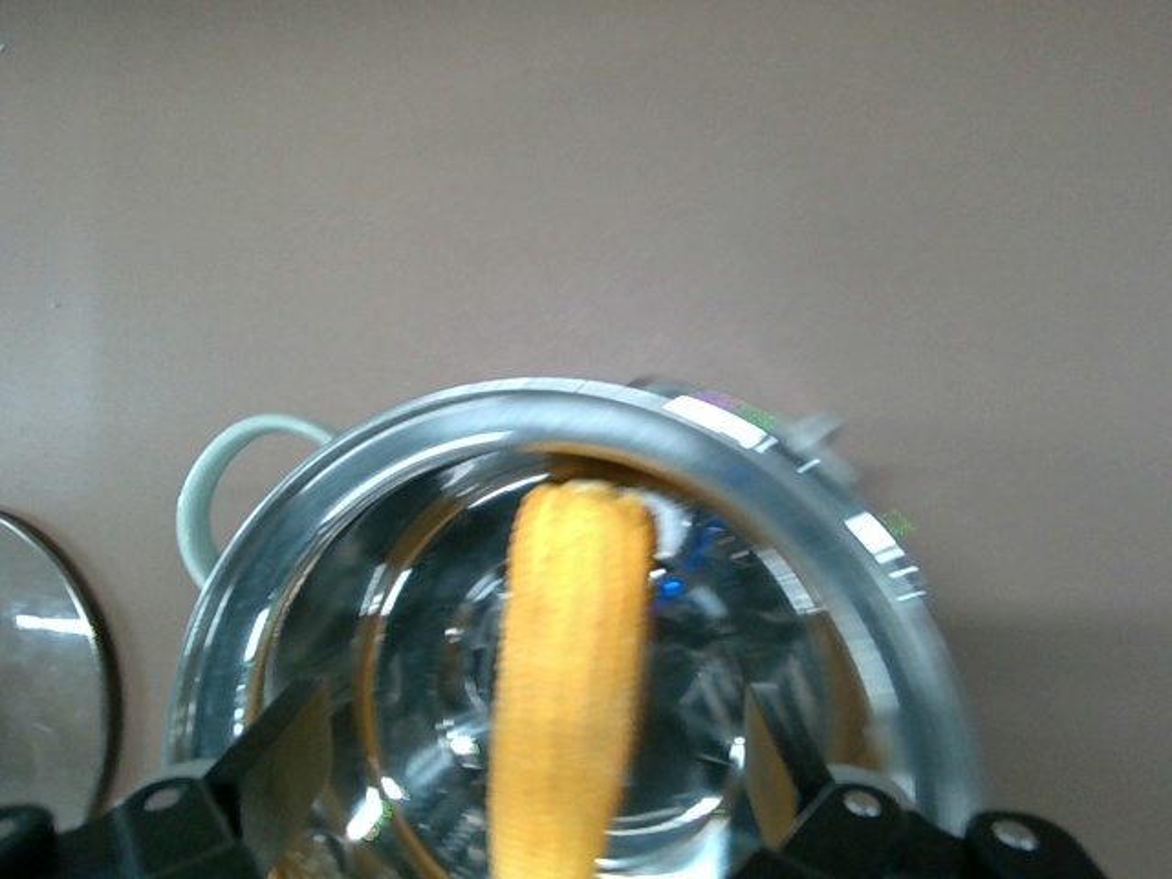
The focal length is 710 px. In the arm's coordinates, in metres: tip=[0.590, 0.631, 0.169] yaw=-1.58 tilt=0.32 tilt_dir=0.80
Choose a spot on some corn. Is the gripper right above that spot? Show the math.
Corn: pixel (575, 627)
Where the gripper would land: (615, 636)
Error right in the image ≈ -0.013 m
Error up in the image ≈ 0.004 m
Image right, in the arm's axes = (cos(yaw), sin(yaw)) = (cos(-1.58), sin(-1.58)) = (-0.009, -1.000)
Image up, in the arm's axes = (-sin(yaw), cos(yaw)) = (1.000, -0.009)
Move = error right × image right + error up × image up = -0.013 × (-0.009, -1.000) + 0.004 × (1.000, -0.009) = (0.004, 0.013) m
New position = tip + move = (0.590, 0.631) + (0.004, 0.013) = (0.594, 0.644) m
Length of the move = √(0.004² + 0.013²) = 0.014 m
Lined up (within 0.02 m)? 0.014 < 0.02, so yes
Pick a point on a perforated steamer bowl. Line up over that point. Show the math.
Perforated steamer bowl: pixel (359, 581)
Where the gripper would land: (615, 636)
Error right in the image ≈ -0.088 m
Error up in the image ≈ 0.021 m
Image right, in the arm's axes = (cos(yaw), sin(yaw)) = (cos(-1.58), sin(-1.58)) = (-0.009, -1.000)
Image up, in the arm's axes = (-sin(yaw), cos(yaw)) = (1.000, -0.009)
Move = error right × image right + error up × image up = -0.088 × (-0.009, -1.000) + 0.021 × (1.000, -0.009) = (0.022, 0.088) m
New position = tip + move = (0.590, 0.631) + (0.022, 0.088) = (0.612, 0.719) m
Length of the move = √(0.022² + 0.088²) = 0.091 m
Already lined up (within 0.02 m)? 0.091 ≥ 0.02, so no
